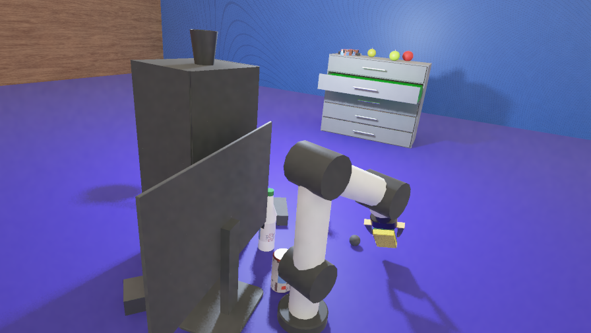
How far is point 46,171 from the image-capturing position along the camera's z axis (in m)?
1.701

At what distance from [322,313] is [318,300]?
0.086m

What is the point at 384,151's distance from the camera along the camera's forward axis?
244.6 cm

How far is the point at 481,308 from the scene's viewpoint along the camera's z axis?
1078 millimetres

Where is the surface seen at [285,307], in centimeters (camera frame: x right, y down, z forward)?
(-2.7, 39.0, 96.5)

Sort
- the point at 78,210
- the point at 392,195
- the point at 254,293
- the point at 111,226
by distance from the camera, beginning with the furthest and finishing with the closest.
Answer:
1. the point at 78,210
2. the point at 111,226
3. the point at 254,293
4. the point at 392,195

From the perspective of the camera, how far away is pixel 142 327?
35.65 inches

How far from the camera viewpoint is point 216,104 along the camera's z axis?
97.7 centimetres

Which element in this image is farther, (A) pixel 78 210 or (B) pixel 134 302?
(A) pixel 78 210

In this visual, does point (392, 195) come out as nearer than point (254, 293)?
Yes

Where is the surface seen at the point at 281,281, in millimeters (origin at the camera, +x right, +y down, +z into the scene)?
(-41, 343, 1043)

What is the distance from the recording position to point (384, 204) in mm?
922

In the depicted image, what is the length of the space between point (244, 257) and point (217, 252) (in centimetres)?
35.1

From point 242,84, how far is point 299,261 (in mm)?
542

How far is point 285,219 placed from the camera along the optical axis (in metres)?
1.414

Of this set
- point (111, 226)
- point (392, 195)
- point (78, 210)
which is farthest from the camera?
point (78, 210)

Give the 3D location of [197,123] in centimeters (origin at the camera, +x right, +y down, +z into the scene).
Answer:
(-26.3, -11.6, 93.4)

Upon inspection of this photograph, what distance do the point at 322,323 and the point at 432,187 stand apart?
4.097 feet

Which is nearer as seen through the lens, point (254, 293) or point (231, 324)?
point (231, 324)

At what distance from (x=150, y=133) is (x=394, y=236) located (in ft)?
2.767

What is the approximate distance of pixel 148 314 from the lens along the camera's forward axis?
650 millimetres

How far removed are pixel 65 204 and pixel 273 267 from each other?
3.196 feet

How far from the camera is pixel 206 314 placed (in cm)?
95.1
